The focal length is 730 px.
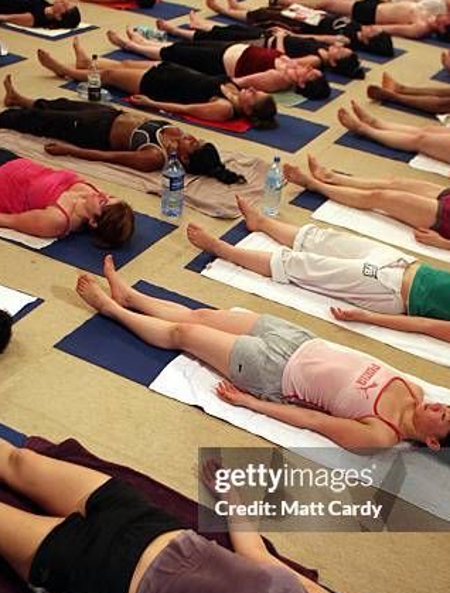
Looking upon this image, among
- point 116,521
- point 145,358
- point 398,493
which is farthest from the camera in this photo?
point 145,358

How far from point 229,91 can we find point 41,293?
2396mm

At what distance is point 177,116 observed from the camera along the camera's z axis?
4963 mm

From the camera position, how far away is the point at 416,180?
14.5ft

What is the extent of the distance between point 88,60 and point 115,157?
4.70 ft

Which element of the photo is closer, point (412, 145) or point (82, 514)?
point (82, 514)

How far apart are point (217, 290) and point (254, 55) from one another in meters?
2.57

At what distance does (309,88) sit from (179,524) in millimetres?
4144

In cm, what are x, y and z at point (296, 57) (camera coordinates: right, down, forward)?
(55, -184, 575)

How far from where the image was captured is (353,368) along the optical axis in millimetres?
2552

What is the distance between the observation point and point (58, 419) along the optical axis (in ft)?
8.34

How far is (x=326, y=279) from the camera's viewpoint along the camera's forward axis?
332 centimetres

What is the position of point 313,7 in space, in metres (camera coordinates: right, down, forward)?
(0.88, -2.85, 7.41)

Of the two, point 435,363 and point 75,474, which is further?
point 435,363

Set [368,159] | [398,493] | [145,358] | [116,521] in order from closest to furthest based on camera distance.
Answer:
1. [116,521]
2. [398,493]
3. [145,358]
4. [368,159]

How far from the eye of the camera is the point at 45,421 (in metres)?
2.52

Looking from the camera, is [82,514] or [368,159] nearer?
[82,514]

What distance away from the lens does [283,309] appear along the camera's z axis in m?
3.26

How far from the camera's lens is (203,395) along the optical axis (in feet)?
8.89

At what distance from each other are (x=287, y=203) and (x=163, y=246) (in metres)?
0.89

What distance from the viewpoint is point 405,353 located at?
3.11m

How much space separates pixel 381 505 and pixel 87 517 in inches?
40.3

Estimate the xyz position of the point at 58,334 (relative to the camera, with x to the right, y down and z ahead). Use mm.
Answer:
(-676, 156, 2949)
